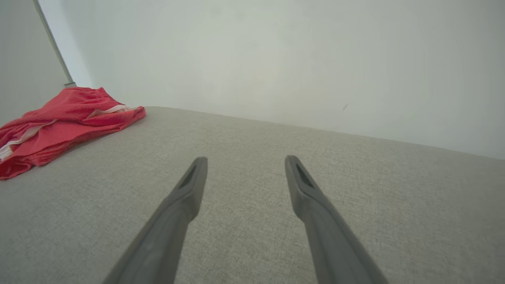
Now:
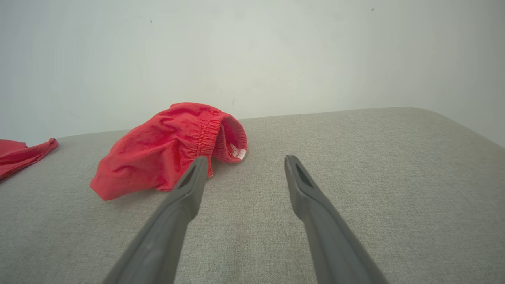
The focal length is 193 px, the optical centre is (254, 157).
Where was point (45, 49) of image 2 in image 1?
[155, 11]
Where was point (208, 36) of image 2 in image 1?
[346, 11]
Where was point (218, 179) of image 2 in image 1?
hidden
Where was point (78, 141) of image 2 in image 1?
[165, 116]
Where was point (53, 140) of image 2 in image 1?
[141, 109]
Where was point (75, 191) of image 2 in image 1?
[144, 196]
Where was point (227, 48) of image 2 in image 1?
[367, 32]
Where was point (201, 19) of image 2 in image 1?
out of view
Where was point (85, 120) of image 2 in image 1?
[176, 93]
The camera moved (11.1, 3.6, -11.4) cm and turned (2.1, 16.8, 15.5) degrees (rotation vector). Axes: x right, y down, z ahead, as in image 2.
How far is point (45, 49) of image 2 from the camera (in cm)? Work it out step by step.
Match in image 1: (155, 11)
Lens distortion: too large to triangulate
Estimated depth ≈ 57.8 cm
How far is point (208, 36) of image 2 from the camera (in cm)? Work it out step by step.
Match in image 1: (346, 11)
Lens distortion: small
Without the rotation = (346, 11) rotated by (-2.1, -16.8, -15.5) degrees = (246, 20)
Parallax in x = 246 - 208 = 38 px
Pixels from centre = 246 - 254 = -8 px
Depth = (focal length * move right - pixels from centre * move ahead) / parallax = (193 * 11.1 - (-8) * (-11.4)) / 38 = (2142.3 - 91.2) / 38 = 2051.1 / 38 = 54.0 cm
